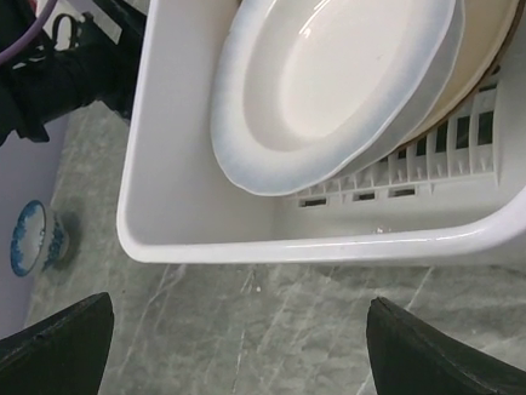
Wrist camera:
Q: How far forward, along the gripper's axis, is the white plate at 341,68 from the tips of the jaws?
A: 22.1 cm
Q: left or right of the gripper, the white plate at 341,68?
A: right
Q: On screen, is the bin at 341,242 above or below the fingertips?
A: above
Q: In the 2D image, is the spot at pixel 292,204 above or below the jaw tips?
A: above
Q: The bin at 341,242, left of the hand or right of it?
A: right
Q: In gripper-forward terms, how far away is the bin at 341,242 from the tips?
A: 5.5 cm
